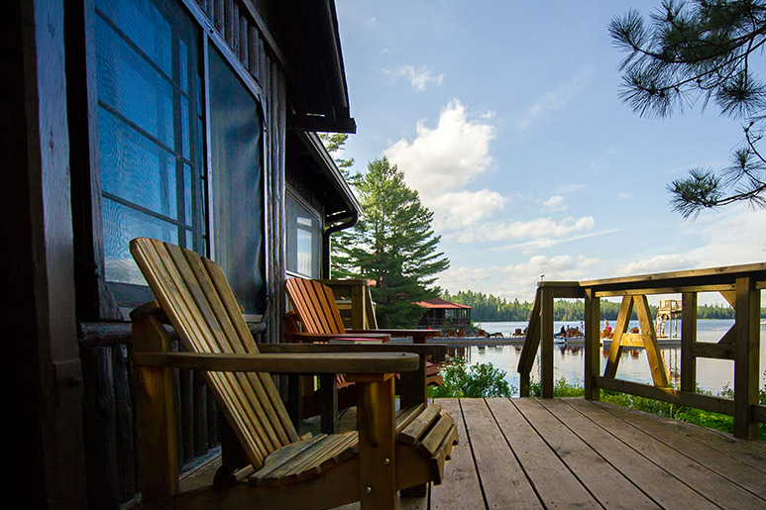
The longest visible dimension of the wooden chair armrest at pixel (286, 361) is 0.64 m.
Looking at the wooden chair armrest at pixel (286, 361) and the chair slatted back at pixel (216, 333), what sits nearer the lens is the wooden chair armrest.
